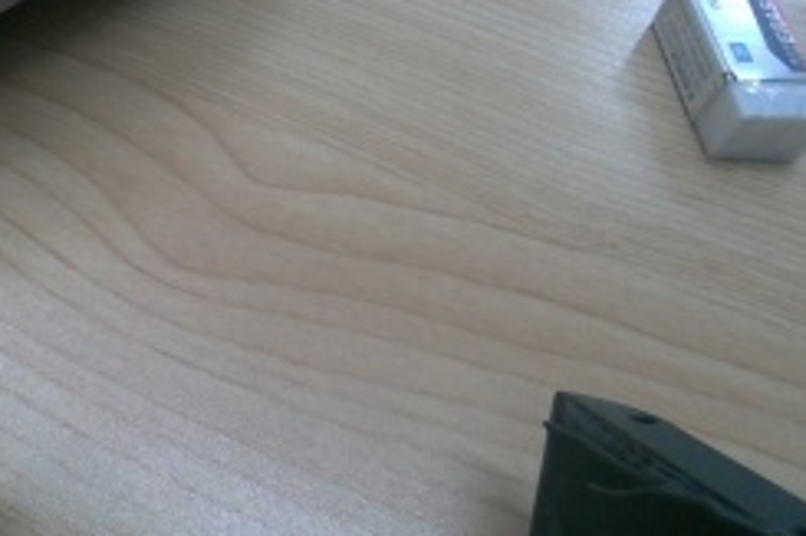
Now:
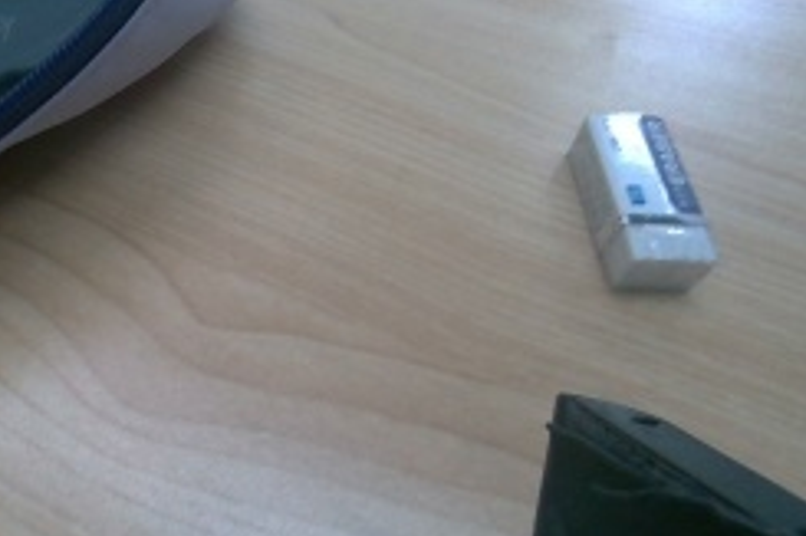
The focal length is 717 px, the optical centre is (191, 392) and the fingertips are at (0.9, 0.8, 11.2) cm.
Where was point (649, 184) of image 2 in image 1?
[754, 42]
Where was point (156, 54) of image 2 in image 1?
out of view
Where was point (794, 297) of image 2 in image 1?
out of view
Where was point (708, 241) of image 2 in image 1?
out of view
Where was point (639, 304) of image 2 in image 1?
[740, 173]
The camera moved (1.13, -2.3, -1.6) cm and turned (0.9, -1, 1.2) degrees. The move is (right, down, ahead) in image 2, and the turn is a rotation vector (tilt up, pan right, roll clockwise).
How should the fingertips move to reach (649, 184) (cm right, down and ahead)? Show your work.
Match in image 1: (754, 42)
Lens distortion: small
With the camera's turn undone = (754, 42) rotated by (-0.9, 1, -1.2) degrees = (763, 39)
Shift in y = 39 − 184 = -145 px
Pixels from centre = 39 − 392 = -353 px
Depth = (focal length × move down − pixels from centre × move ahead) / shift = (717 × (-2.3) − (-353) × (-1.6)) / (-145) = (-1649.1 − 564.8) / (-145) = -2213.9 / (-145) = 15.3 cm
Right of the camera = (x − centre x) × depth / focal length = (649 − 191) × 15.3 / 717 = 9.8 cm
Down from the camera = (y − centre y) × depth / focal length = (184 − 392) × 15.3 / 717 = -4.4 cm
Offset = (right, down, depth) − fingertips = (9.8, -4.4, 15.3) − (0.9, 0.8, 11.2) = (8.9, -5.2, 4.1) cm
Would closing now pinch that exact spot? no
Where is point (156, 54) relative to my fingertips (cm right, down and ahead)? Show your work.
Match in image 1: out of view, so can't triangulate
Depth by eye ≈ 16.4 cm
Right of the camera = (x − centre x) × depth / focal length = (156 − 191) × 16.4 / 717 = -0.8 cm
Down from the camera = (y − centre y) × depth / focal length = (54 − 392) × 16.4 / 717 = -7.7 cm
Offset = (right, down, depth) − fingertips = (-0.8, -7.7, 16.4) − (0.9, 0.8, 11.2) = (-1.7, -8.5, 5.2) cm
Would closing now pinch that exact spot? no
